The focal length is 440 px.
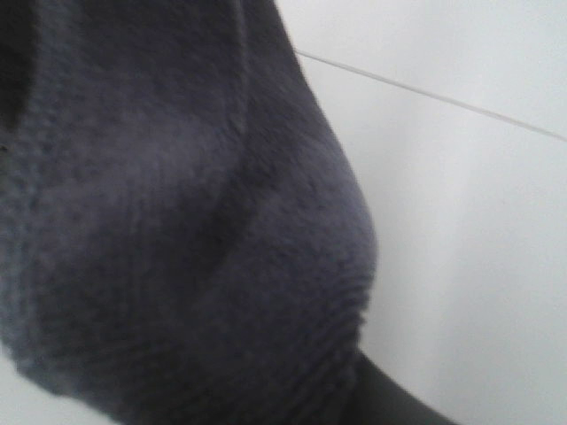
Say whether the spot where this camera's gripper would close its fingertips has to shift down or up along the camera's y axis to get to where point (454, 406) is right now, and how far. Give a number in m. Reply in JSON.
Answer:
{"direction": "down", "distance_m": 0.095}

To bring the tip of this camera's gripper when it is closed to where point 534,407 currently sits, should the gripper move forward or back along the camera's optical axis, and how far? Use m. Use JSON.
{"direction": "forward", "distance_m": 0.150}

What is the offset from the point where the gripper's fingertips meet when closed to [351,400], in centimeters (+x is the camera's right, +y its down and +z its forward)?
(1.0, -0.1, -5.4)

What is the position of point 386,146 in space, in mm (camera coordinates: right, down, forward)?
(89, -44, 384)

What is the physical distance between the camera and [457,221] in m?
0.344

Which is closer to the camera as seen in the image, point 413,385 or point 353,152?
point 413,385

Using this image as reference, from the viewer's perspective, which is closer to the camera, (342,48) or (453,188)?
(453,188)

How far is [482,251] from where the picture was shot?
0.330 metres

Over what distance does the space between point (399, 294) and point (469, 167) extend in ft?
0.451

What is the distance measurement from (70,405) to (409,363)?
20.5cm

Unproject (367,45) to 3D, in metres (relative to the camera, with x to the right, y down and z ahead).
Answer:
(0.086, -0.157, 0.459)

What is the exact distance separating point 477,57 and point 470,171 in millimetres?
152

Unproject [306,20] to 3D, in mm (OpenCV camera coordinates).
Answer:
(25, -189, 477)

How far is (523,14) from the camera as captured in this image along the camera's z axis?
0.499 metres

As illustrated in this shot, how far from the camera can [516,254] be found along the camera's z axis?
330 mm

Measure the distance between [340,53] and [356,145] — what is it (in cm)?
12.2

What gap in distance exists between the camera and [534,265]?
32.5 centimetres

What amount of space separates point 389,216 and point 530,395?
14.5 centimetres

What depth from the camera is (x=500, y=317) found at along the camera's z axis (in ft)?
0.990

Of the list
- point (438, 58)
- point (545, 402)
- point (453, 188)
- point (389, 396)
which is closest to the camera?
point (389, 396)

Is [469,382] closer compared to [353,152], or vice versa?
[469,382]

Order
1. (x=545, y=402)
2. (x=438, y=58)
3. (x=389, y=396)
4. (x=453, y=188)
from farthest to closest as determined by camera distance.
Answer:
(x=438, y=58)
(x=453, y=188)
(x=545, y=402)
(x=389, y=396)

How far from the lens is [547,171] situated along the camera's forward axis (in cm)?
37.6

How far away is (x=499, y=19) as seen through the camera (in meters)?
0.493

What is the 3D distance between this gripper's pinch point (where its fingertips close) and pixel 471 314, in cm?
22.7

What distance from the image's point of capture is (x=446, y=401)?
0.270 m

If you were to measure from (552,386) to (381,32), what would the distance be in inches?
14.03
